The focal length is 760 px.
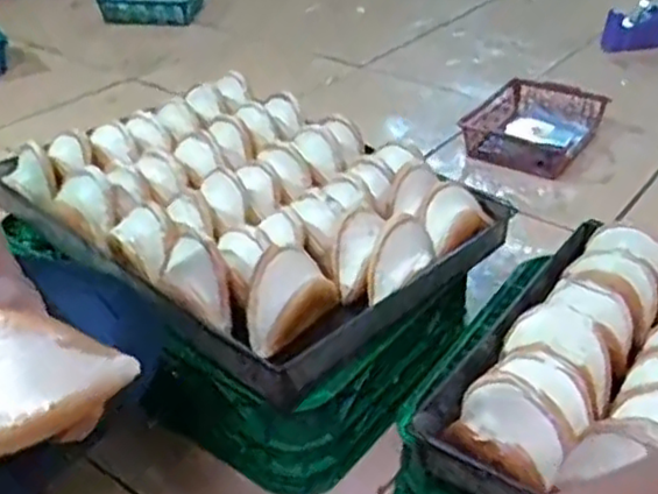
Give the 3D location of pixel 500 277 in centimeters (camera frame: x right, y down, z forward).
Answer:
(28.7, 5.2, 126.0)

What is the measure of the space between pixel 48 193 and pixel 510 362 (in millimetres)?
669

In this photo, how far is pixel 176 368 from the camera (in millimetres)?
863

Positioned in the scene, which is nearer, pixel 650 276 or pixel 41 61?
pixel 650 276

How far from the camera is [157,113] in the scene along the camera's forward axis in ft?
3.88

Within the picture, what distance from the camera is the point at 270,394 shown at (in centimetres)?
81.3

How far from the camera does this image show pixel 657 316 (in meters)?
0.83

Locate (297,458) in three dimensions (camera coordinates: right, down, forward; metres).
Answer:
(-0.035, 0.236, 0.852)

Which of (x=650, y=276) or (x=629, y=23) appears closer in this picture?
(x=650, y=276)

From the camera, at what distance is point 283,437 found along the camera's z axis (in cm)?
84.8

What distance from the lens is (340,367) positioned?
840 mm

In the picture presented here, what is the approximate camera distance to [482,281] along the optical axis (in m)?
1.25

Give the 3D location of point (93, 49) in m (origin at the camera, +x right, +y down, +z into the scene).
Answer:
(-0.633, -0.533, 2.092)

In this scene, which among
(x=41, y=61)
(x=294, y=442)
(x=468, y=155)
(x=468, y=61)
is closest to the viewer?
(x=294, y=442)

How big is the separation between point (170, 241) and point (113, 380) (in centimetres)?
48.0

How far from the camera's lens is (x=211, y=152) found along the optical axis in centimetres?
107.7

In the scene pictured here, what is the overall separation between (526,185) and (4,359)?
4.081 ft

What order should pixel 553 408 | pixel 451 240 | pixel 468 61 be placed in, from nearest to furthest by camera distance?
1. pixel 553 408
2. pixel 451 240
3. pixel 468 61

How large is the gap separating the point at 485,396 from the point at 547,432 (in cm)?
6.0

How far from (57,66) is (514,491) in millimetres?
1621

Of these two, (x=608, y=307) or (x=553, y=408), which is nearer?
(x=553, y=408)

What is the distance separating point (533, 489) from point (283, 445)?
0.32 meters

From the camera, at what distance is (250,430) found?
858 millimetres
